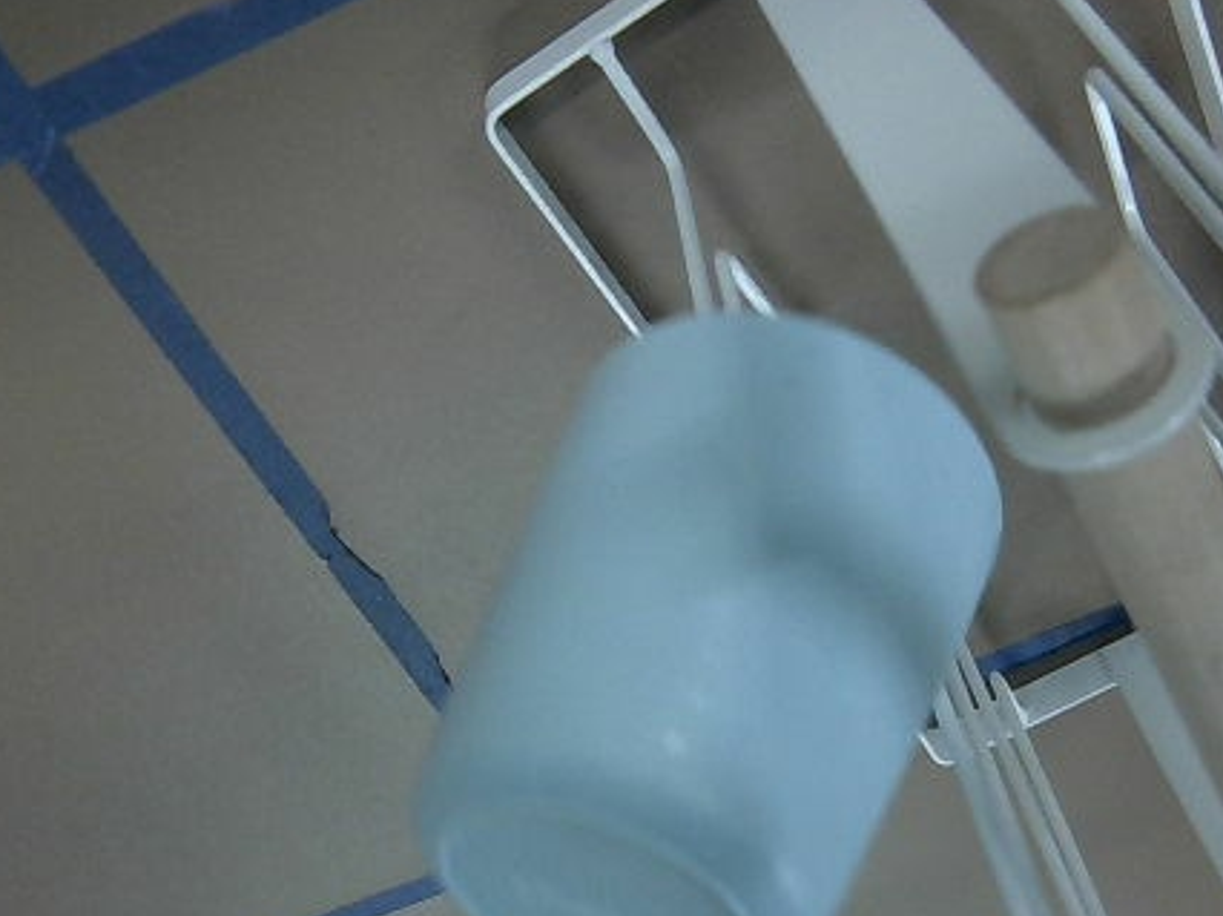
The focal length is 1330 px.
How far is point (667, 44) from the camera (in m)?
0.258
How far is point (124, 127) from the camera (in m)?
0.255
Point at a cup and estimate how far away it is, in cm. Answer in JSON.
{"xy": [727, 627], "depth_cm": 13.4}
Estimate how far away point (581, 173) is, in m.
0.272
